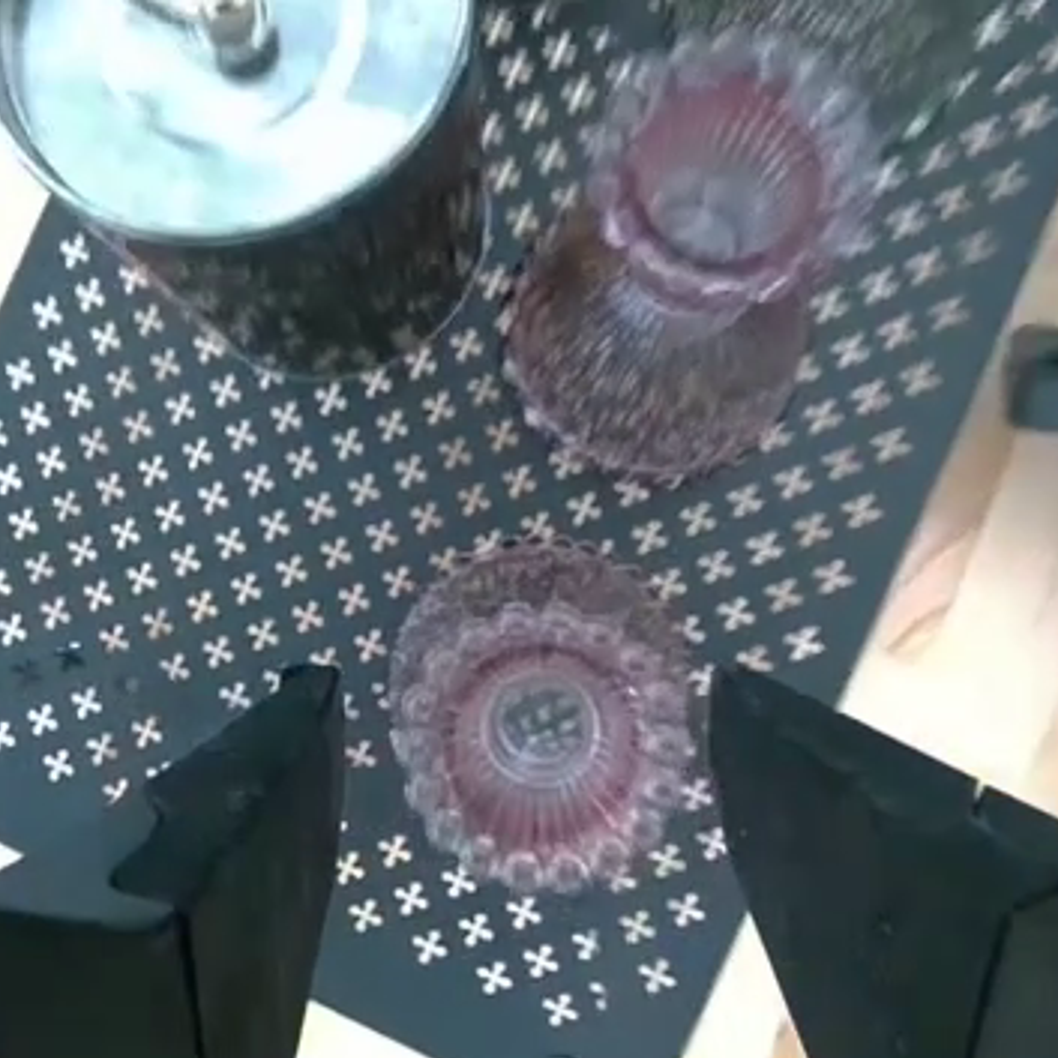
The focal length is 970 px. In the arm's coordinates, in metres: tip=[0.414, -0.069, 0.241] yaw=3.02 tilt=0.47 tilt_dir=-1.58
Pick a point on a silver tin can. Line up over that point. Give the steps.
Silver tin can: pixel (247, 130)
Going straight down, the gripper lands at: (516, 681)
Offset right in the image: about -0.041 m
Offset up in the image: about 0.085 m
Image right, in the arm's axes = (cos(yaw), sin(yaw)) = (cos(3.02), sin(3.02)) = (-0.993, 0.121)
Image up, in the arm's axes = (-sin(yaw), cos(yaw)) = (-0.121, -0.993)
Move = offset right * image right + offset up * image up = -0.041 * (-0.993, 0.121) + 0.085 * (-0.121, -0.993) = (0.030, -0.089) m
Goal = tip + move = (0.414, -0.069) + (0.030, -0.089) = (0.444, -0.158) m
Distance to move = sqrt(0.030^2 + (-0.089)^2) = 0.094 m
Already lined up (within 0.02 m)? 0.094 >= 0.02, so no
